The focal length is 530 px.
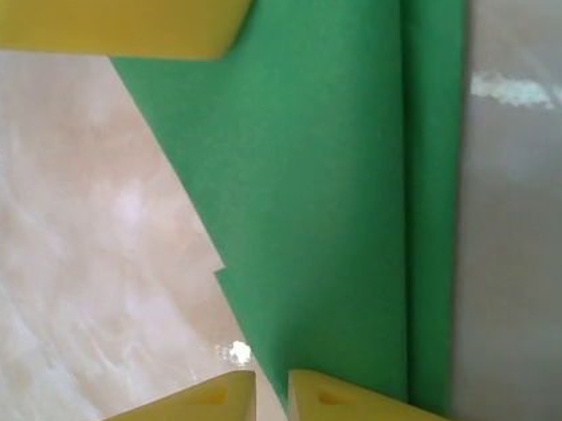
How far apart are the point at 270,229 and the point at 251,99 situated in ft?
0.076

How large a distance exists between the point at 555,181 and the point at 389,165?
0.022 m

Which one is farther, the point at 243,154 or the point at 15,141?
the point at 15,141

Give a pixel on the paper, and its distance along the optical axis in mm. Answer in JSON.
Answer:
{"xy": [325, 137], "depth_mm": 84}

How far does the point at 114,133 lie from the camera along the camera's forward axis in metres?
0.124

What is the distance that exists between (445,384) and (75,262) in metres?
0.103

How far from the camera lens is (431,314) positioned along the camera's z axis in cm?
8.2

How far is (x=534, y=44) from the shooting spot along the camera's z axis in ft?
0.222

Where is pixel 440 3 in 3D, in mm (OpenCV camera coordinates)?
(22, -29, 72)

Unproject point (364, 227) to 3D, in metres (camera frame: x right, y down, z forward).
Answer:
(0.013, 0.003, 0.084)

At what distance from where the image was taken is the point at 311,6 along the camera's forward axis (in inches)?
3.14

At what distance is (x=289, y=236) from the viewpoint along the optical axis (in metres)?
0.093

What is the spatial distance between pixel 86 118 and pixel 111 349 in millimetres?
61

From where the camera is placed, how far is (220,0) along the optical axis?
8.0cm

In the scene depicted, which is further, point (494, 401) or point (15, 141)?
point (15, 141)

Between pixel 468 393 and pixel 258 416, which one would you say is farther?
pixel 258 416

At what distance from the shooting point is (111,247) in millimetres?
132

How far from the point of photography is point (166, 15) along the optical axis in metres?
0.073
